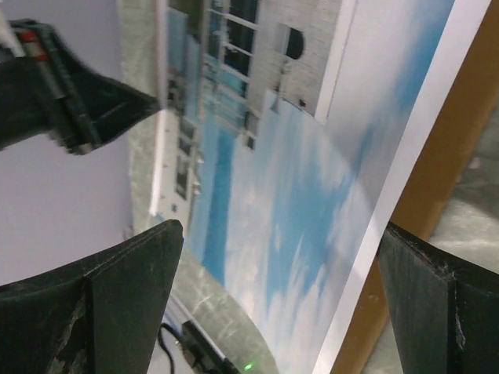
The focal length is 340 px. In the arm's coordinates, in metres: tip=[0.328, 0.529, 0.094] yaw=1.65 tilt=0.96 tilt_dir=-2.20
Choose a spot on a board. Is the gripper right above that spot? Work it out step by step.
Board: pixel (463, 139)
Spot straight below the gripper: (367, 193)
Error right in the image ~ 0.044 m
Error up in the image ~ 0.036 m
Image right, in the arm's axes = (cos(yaw), sin(yaw)) = (cos(1.65), sin(1.65)) = (-0.079, 0.997)
Image up, in the arm's axes = (-sin(yaw), cos(yaw)) = (-0.997, -0.079)
Move = error right * image right + error up * image up = 0.044 * (-0.079, 0.997) + 0.036 * (-0.997, -0.079) = (-0.039, 0.041) m
New position = tip + move = (0.328, 0.529) + (-0.039, 0.041) = (0.289, 0.570) m
Distance to move = sqrt((-0.039)**2 + 0.041**2) = 0.057 m
Lined up (within 0.02 m)? 0.057 >= 0.02, so no
